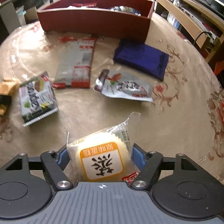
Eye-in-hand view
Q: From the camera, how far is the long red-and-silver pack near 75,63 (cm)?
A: about 20.2 cm
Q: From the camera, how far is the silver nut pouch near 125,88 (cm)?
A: about 17.8 cm
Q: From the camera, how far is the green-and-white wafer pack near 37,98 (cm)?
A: about 16.3 cm
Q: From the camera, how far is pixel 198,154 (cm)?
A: about 15.8 cm
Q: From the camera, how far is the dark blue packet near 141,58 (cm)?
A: about 21.5 cm
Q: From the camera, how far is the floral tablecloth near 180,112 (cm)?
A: about 18.5 cm
